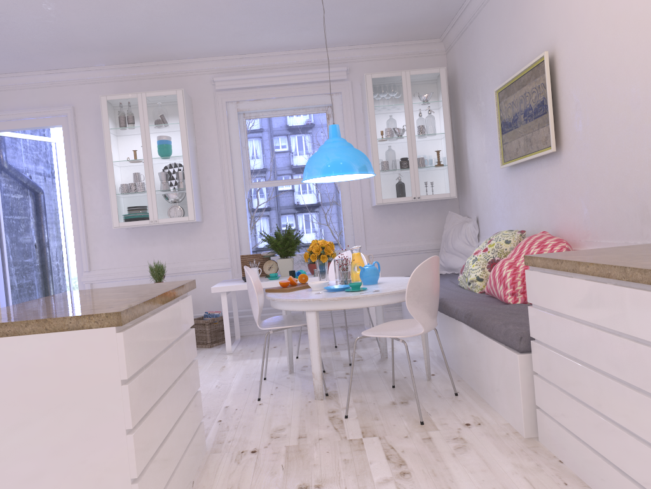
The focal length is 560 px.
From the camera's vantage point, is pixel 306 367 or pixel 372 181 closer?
pixel 306 367

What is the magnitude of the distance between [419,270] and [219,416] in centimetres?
146

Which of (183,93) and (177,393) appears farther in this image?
(183,93)

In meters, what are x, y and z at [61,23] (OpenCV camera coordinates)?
(-2.18, -1.83, 4.67)

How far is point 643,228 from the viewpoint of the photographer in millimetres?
2786

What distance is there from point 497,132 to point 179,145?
3.01m

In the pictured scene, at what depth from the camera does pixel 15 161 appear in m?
6.38

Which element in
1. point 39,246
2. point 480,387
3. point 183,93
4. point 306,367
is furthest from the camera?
point 39,246

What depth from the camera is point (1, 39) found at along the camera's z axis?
16.1 ft

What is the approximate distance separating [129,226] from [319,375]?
119 inches

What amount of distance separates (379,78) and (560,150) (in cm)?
247

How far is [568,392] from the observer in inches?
86.4

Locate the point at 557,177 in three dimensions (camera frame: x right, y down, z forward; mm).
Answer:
(1511, -432, 3665)

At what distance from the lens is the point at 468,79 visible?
5338 millimetres

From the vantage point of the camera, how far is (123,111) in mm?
5538

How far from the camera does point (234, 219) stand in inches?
236

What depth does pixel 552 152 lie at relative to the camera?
3602mm

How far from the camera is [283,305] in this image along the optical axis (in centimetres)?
358

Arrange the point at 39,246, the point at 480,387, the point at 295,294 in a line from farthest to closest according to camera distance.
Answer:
the point at 39,246, the point at 295,294, the point at 480,387

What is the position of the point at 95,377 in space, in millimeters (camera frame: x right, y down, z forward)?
(-713, 412, 1745)

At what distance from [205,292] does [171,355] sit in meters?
3.75

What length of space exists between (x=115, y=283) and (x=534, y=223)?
13.9 ft
